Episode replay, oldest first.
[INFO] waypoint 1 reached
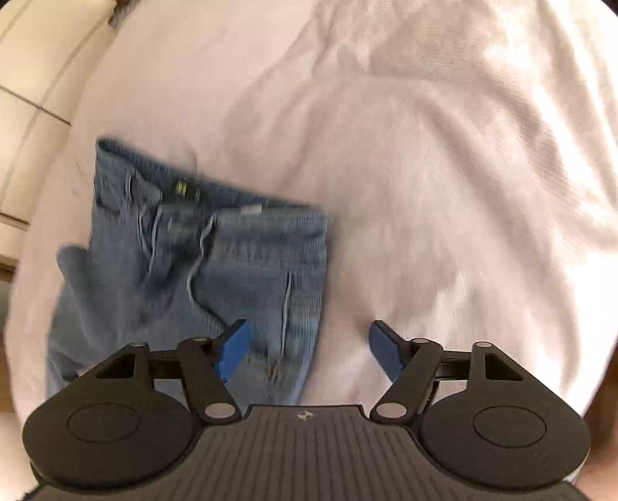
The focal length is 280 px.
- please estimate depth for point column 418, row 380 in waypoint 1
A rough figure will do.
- 68 millimetres
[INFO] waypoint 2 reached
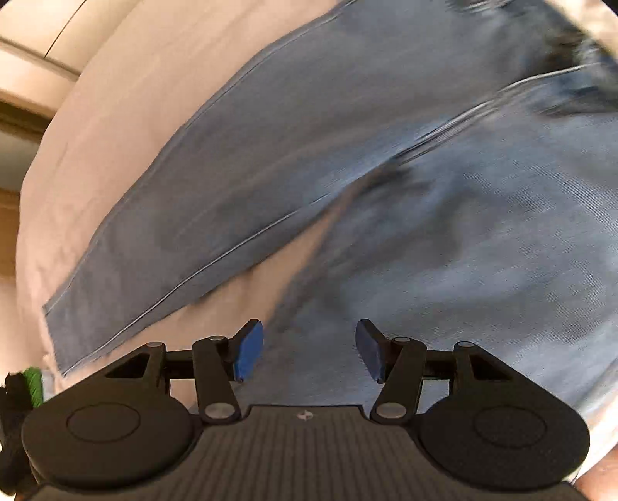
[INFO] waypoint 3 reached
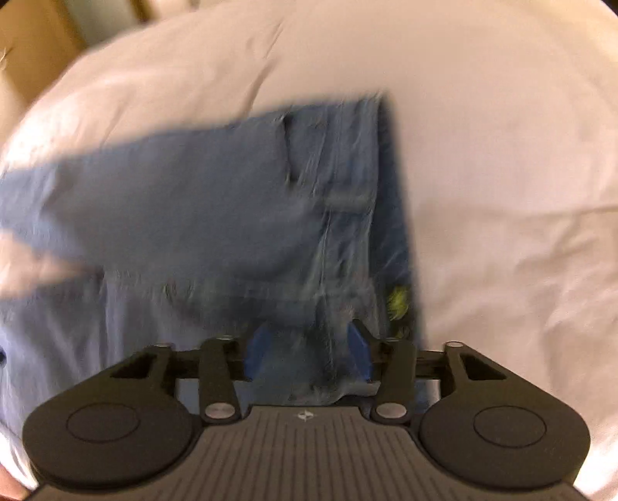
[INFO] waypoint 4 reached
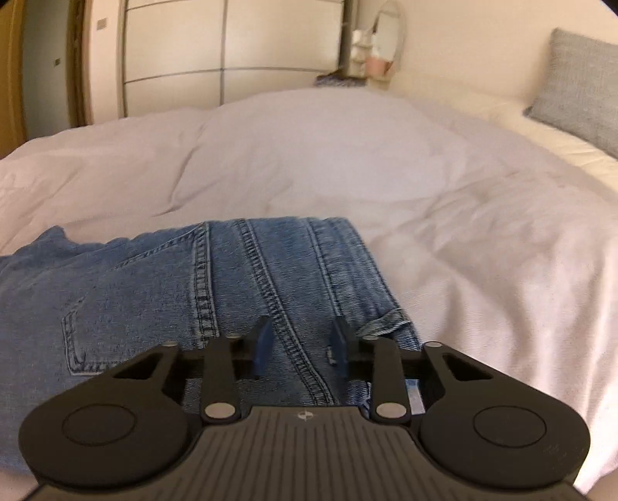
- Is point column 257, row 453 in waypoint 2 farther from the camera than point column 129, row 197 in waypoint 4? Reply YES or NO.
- NO
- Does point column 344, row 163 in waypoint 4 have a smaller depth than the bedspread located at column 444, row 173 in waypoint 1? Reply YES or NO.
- NO
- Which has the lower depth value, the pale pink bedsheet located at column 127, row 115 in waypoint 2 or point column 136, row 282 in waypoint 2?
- point column 136, row 282 in waypoint 2
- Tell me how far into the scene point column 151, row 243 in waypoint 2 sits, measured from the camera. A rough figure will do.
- 319 millimetres
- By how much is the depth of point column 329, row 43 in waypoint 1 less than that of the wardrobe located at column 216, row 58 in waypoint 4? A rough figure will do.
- 1385 millimetres
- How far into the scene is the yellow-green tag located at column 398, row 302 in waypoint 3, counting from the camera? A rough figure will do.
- 200 millimetres
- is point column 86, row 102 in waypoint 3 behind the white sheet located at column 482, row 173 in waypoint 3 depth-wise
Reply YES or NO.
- YES
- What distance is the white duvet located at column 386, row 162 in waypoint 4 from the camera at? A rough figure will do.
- 411 millimetres
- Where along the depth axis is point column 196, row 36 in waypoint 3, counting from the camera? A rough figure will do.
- 520 millimetres
